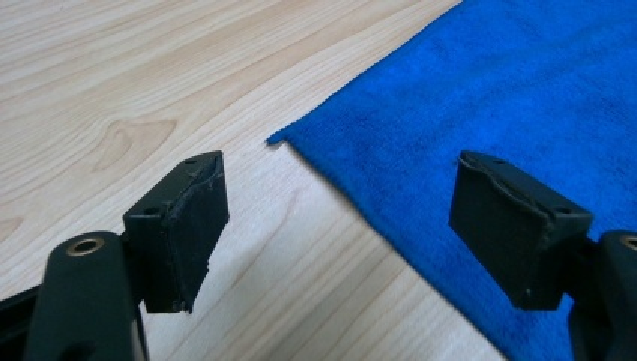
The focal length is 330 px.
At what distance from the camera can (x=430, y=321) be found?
0.369 feet

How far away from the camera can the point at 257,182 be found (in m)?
0.13

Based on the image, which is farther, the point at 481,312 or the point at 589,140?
the point at 589,140

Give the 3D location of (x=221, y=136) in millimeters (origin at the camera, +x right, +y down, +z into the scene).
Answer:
(-42, -19, 142)

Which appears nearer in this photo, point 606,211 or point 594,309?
point 594,309

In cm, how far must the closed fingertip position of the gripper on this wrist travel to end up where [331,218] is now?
1.8

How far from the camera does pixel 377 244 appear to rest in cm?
12.4

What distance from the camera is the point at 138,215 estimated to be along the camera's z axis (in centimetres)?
6.7

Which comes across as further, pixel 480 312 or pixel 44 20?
pixel 44 20

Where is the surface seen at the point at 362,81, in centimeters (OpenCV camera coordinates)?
(2.3, -5.0, 16.5)

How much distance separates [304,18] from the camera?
0.611 feet

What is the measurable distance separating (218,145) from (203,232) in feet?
0.21

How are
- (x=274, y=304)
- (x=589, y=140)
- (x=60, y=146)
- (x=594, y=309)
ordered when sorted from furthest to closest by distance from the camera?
(x=589, y=140) → (x=60, y=146) → (x=274, y=304) → (x=594, y=309)

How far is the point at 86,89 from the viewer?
148 mm

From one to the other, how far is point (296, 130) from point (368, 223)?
52mm

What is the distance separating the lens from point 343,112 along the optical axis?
15.4cm

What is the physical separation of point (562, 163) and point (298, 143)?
12.4cm

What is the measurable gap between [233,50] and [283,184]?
8.3cm

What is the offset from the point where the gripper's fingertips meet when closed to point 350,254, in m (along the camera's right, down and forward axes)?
(0.002, 0.021, 0.009)

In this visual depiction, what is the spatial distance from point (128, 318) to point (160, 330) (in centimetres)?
6.3

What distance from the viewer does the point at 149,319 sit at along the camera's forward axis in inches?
4.12

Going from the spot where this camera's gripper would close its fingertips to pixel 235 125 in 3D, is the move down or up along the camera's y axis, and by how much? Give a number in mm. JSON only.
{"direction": "up", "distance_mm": 31}

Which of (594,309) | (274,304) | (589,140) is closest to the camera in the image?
(594,309)

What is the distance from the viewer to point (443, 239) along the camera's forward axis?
12.7 cm

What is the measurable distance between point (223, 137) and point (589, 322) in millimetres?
132

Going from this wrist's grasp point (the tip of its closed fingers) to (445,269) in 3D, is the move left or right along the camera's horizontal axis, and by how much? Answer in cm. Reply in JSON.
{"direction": "right", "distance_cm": 3.7}

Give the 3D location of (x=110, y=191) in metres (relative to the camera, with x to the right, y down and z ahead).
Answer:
(-0.080, 0.005, 0.125)
